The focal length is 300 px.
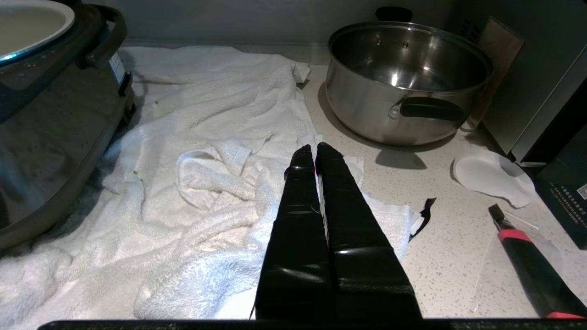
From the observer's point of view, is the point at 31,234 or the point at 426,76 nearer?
the point at 31,234

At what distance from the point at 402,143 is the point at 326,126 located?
13.0cm

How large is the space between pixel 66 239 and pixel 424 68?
0.61 meters

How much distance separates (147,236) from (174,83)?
1.126ft

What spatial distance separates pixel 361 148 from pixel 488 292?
250 mm

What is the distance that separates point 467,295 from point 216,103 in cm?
44.9

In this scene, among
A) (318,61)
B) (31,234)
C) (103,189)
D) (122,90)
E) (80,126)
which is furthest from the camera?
(318,61)

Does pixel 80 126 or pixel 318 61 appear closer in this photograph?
pixel 80 126

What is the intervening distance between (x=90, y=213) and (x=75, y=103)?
132 mm

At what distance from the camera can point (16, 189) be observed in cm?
27.4

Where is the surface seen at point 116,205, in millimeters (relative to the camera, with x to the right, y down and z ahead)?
(-221, 44, 362)

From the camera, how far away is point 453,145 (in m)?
0.49

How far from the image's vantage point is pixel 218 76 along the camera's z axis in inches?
22.11

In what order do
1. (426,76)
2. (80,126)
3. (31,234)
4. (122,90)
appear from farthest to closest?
(426,76) > (122,90) > (80,126) > (31,234)

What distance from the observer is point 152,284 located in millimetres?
251

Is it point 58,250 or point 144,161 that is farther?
point 144,161

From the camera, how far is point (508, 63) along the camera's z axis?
44.5cm

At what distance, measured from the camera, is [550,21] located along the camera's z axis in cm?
38.0

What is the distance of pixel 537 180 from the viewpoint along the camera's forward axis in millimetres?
431

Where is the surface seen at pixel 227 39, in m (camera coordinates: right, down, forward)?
(-0.154, -0.288, 0.659)

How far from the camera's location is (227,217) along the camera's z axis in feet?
1.08

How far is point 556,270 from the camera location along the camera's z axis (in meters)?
0.34

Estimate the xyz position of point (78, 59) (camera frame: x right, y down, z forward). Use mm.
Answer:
(-250, -125, 336)
